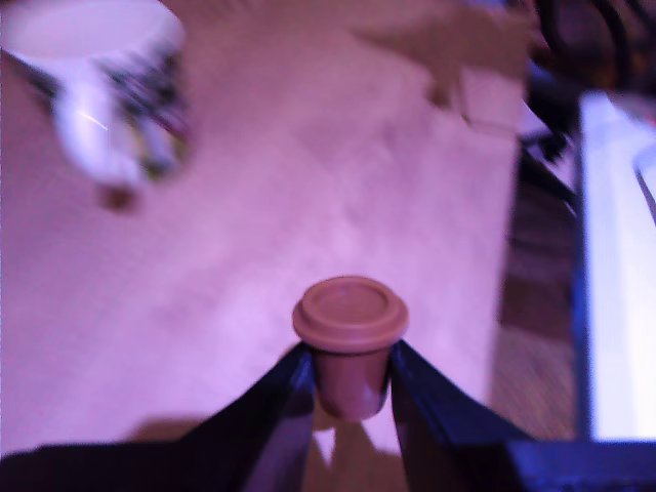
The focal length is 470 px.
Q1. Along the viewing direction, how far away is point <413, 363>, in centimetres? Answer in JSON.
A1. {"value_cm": 11.1}

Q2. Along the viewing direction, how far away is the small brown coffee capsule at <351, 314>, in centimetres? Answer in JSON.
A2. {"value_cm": 11.7}

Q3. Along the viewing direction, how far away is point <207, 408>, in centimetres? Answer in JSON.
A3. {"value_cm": 22.9}

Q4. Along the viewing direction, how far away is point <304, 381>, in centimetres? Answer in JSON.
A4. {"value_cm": 11.2}

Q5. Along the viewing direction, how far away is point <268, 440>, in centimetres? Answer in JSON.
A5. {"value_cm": 8.4}

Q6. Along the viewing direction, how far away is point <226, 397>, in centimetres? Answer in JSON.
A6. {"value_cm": 23.3}

